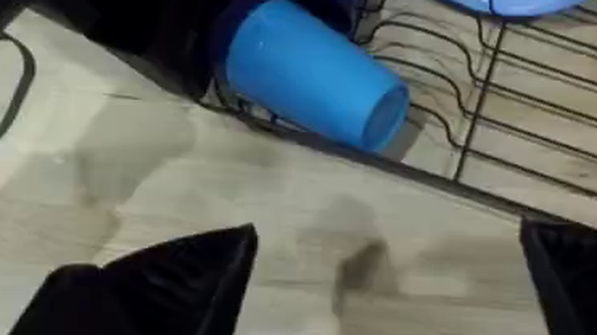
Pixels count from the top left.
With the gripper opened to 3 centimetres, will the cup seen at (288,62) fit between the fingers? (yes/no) No.
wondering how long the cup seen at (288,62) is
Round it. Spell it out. Thirteen centimetres.
